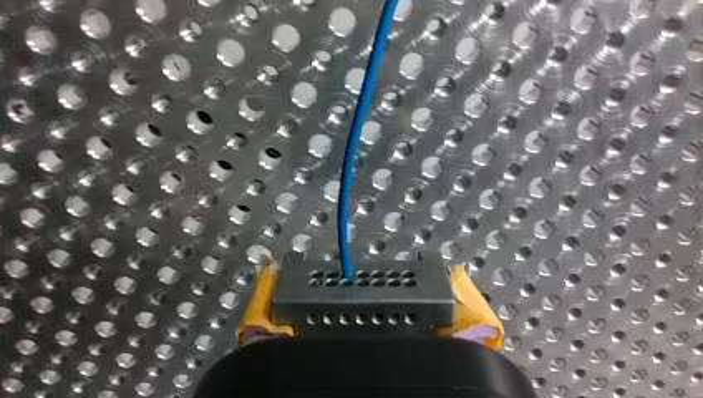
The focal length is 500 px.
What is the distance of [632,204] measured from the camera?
0.680ft

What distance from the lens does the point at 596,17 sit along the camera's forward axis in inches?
6.75

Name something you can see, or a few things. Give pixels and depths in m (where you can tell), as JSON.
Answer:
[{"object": "cable", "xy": [350, 166]}, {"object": "grey perforated end block", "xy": [365, 291], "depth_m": 0.113}]

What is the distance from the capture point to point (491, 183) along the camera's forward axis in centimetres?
20.0

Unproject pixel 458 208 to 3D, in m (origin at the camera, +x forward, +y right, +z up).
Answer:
(0.205, 0.043, 0.002)

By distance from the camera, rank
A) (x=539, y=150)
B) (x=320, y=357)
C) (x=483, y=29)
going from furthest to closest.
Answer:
(x=539, y=150)
(x=483, y=29)
(x=320, y=357)

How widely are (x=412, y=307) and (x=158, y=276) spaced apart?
144 millimetres

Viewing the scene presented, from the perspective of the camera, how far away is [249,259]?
0.214m

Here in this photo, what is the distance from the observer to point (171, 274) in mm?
217

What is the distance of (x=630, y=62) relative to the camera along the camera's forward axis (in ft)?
0.588

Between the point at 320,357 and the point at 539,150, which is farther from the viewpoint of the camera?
the point at 539,150

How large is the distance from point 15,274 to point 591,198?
0.244 metres

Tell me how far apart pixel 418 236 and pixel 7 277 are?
178mm

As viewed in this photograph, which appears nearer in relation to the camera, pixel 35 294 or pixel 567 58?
pixel 567 58

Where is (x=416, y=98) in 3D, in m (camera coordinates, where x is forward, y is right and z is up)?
(0.183, 0.023, 0.042)

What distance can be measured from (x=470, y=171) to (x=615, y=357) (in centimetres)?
13.1

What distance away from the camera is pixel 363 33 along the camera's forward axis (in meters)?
0.172

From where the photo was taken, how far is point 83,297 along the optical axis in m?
0.222
